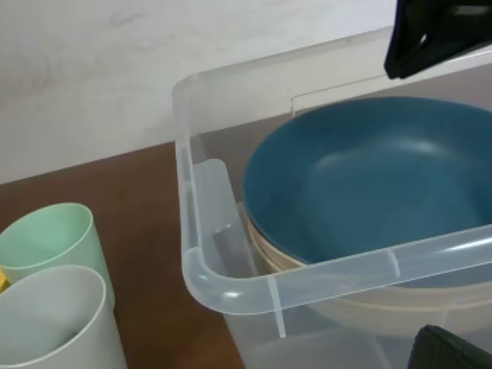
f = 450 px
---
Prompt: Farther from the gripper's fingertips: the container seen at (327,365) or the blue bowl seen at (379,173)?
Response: the blue bowl

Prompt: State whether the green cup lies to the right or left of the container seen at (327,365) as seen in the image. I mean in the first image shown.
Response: left

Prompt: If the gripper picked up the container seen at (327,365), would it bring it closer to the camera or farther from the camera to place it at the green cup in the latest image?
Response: farther

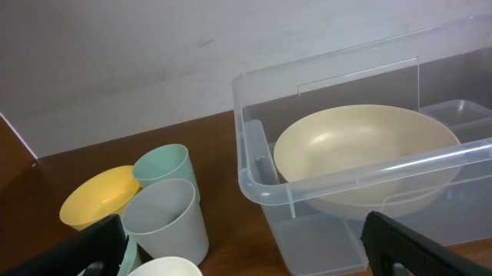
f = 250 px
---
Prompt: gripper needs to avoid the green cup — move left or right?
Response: right

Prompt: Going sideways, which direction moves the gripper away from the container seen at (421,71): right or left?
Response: left

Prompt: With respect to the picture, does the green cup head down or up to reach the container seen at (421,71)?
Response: up

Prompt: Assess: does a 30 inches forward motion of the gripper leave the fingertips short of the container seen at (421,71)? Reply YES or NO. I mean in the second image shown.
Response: NO

